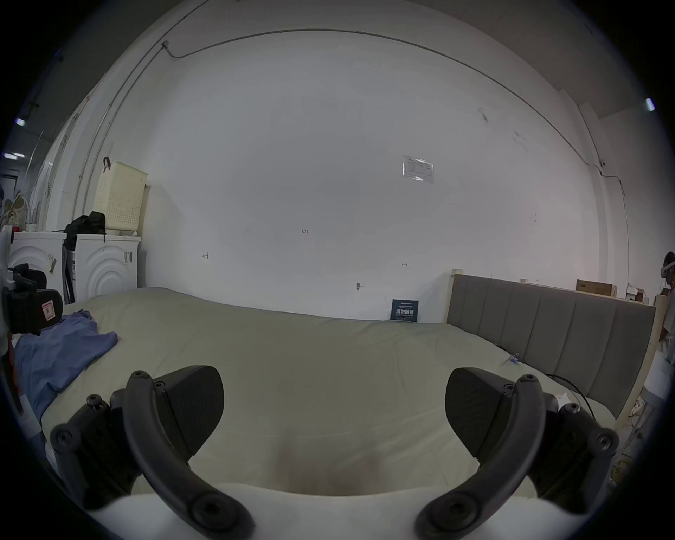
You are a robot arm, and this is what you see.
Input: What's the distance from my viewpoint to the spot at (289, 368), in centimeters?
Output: The camera is 50.4 cm from the spot at (289, 368).
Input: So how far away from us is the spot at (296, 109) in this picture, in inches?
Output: I'd say 41.2 in.
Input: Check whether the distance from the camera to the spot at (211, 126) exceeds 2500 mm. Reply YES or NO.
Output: NO
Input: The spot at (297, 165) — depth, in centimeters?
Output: Depth: 108.0 cm.
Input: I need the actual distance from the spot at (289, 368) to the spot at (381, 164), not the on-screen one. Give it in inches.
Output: The distance is about 46.6 in.
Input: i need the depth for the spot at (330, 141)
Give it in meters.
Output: Roughly 1.080 m from the viewpoint.
